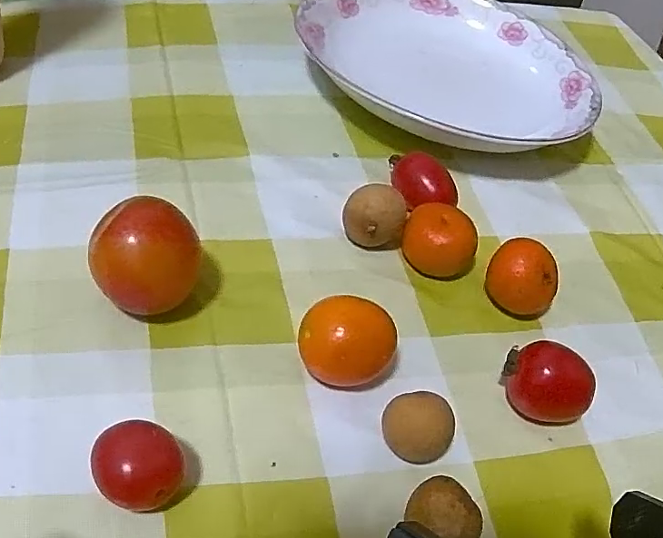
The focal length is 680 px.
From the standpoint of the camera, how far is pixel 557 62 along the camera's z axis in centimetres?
41.1

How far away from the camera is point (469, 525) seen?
0.640 feet

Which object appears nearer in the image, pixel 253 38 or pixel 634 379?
pixel 634 379

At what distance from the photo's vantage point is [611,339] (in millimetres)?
294

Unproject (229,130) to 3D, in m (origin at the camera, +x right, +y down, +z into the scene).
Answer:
(-0.050, -0.072, 0.342)

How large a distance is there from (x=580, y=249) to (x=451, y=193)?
77 mm

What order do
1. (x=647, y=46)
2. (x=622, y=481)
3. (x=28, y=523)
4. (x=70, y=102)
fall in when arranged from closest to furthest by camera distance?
1. (x=28, y=523)
2. (x=622, y=481)
3. (x=70, y=102)
4. (x=647, y=46)

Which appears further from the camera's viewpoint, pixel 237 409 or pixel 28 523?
pixel 237 409

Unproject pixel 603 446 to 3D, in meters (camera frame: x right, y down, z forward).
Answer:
(0.113, 0.066, 0.252)

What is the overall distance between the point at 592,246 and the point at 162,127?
22.7 centimetres

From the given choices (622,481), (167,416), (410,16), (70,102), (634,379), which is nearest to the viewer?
(167,416)

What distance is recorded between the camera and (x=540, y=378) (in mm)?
242

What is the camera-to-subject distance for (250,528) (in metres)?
0.200

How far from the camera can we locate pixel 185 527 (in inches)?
7.68

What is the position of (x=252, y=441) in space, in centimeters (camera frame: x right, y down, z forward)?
(-2.6, 5.8, 22.3)

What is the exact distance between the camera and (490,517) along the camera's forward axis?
0.222 meters

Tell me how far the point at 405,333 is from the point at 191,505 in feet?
0.372

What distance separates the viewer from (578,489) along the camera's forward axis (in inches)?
9.32

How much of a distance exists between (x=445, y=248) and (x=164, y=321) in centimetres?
12.0

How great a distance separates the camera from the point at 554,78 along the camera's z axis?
408mm

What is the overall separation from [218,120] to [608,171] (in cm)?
22.9

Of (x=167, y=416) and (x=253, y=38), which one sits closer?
(x=167, y=416)

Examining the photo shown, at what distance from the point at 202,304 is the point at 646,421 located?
19.4 cm
